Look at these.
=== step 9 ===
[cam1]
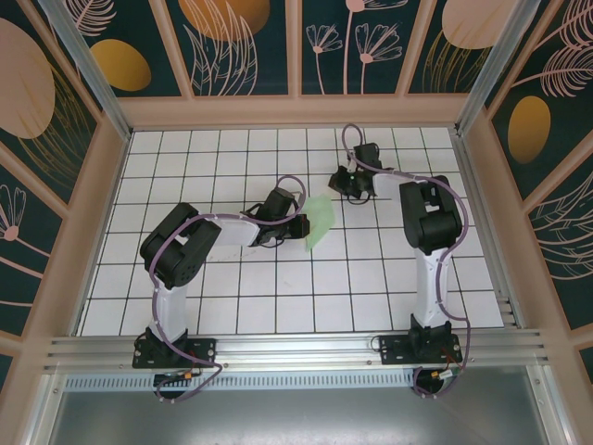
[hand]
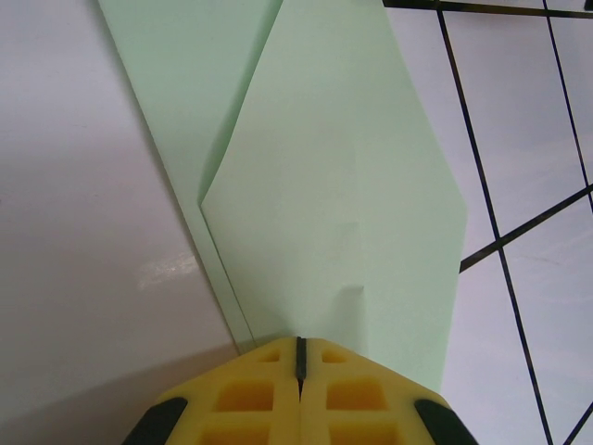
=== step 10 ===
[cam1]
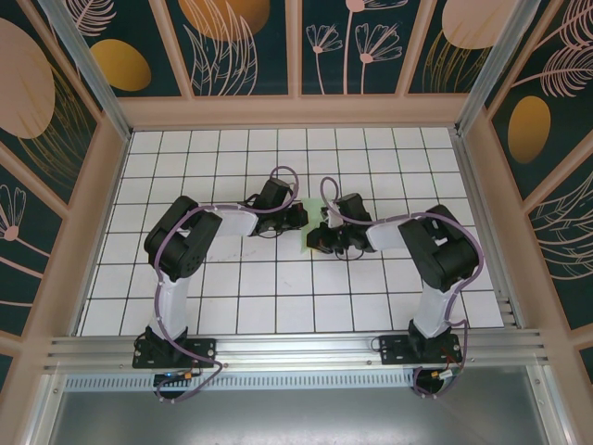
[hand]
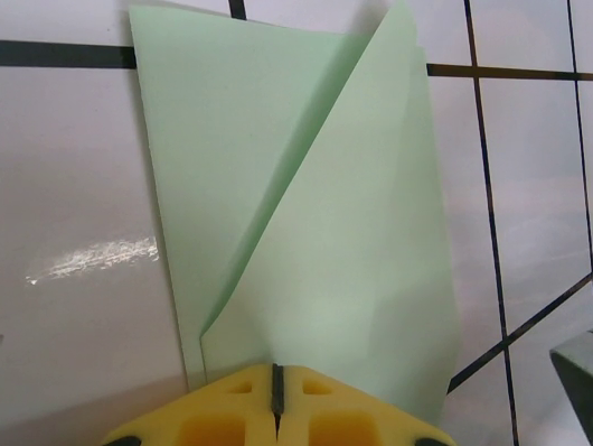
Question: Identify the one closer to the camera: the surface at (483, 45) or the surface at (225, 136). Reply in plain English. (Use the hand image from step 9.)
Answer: The surface at (225, 136), I think.

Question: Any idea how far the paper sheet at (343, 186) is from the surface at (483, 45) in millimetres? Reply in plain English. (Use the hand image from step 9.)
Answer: About 109 mm, straight-line.

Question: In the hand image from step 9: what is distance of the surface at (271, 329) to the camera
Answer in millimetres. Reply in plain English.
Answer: Roughly 95 mm.

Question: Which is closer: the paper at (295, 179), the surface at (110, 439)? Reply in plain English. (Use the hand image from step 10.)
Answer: Pretty sure it's the surface at (110, 439).

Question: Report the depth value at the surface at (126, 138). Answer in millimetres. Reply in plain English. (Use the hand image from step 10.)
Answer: 77 mm from the camera.

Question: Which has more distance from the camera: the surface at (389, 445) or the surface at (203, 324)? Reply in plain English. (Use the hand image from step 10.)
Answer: The surface at (203, 324), it's more distant.

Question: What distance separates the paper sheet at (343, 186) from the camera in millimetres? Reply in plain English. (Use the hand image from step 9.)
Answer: It's about 112 mm away.

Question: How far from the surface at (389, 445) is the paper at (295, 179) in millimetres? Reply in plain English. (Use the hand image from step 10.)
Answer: About 60 mm.

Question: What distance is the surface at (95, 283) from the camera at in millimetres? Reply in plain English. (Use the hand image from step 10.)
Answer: Somewhere near 73 mm.

